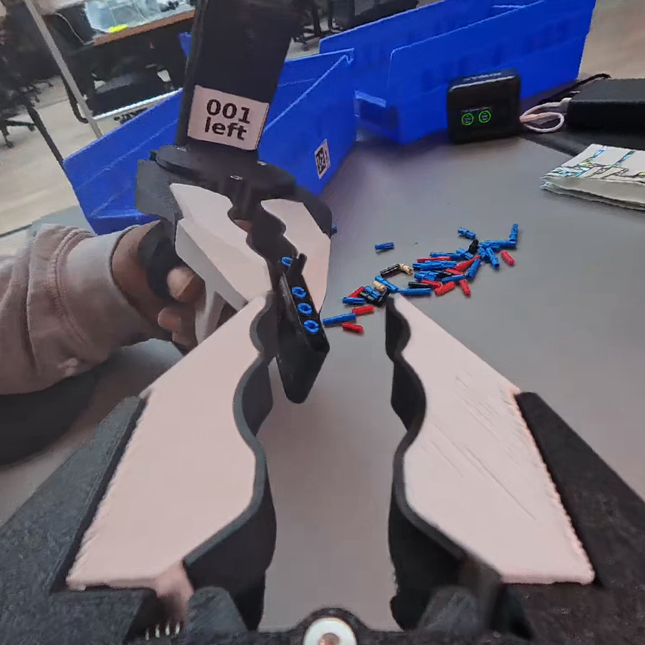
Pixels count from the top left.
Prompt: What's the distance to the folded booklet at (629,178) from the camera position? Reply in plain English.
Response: About 36.6 cm from the camera.

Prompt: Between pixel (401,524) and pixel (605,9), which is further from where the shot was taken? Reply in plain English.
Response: Pixel (605,9), by depth.

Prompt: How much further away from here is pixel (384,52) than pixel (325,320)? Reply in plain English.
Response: About 36.6 cm.

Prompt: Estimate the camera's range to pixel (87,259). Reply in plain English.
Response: Roughly 30.1 cm from the viewpoint.

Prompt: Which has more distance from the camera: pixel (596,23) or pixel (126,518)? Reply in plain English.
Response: The more distant is pixel (596,23).

